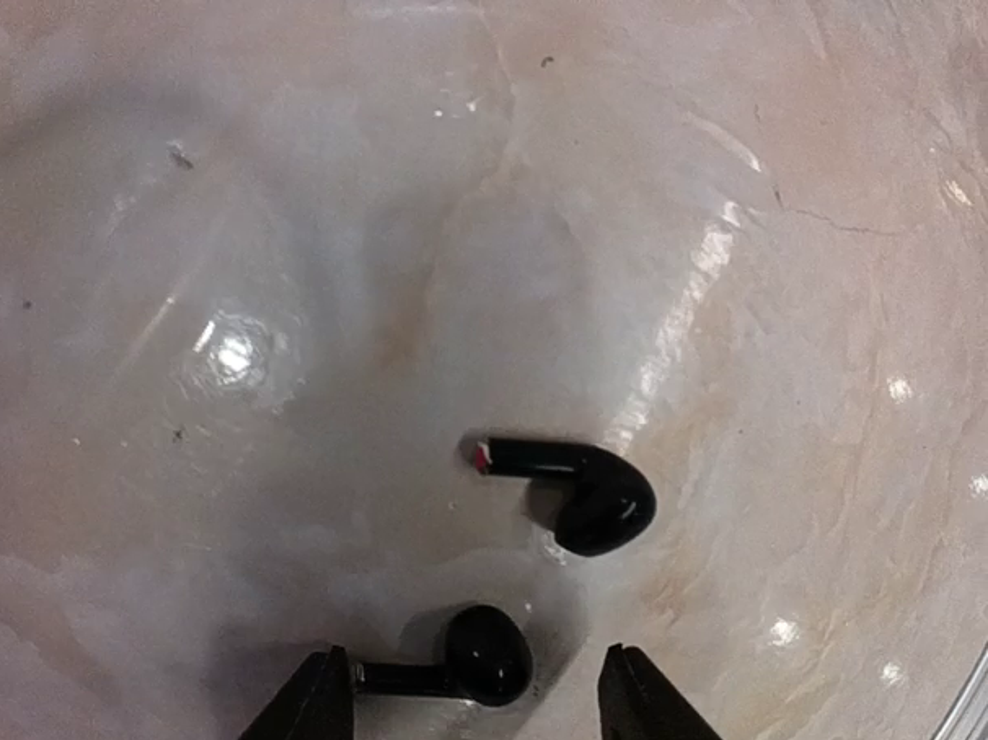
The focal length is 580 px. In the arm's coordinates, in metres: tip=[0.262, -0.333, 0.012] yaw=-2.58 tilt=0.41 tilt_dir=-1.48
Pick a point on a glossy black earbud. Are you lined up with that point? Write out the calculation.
Glossy black earbud: pixel (608, 509)
Going straight down, the gripper lands at: (474, 677)
Error right in the image ≈ 0.023 m
Error up in the image ≈ 0.031 m
Image right, in the arm's axes = (cos(yaw), sin(yaw)) = (cos(-2.58), sin(-2.58)) = (-0.846, -0.533)
Image up, in the arm's axes = (-sin(yaw), cos(yaw)) = (0.533, -0.846)
Move = error right × image right + error up × image up = 0.023 × (-0.846, -0.533) + 0.031 × (0.533, -0.846) = (-0.003, -0.038) m
Goal = tip + move = (0.262, -0.333) + (-0.003, -0.038) = (0.259, -0.371) m
Length of the move = √((-0.003)² + (-0.038)²) = 0.038 m
Lined up (within 0.02 m)? 0.038 ≥ 0.02, so no
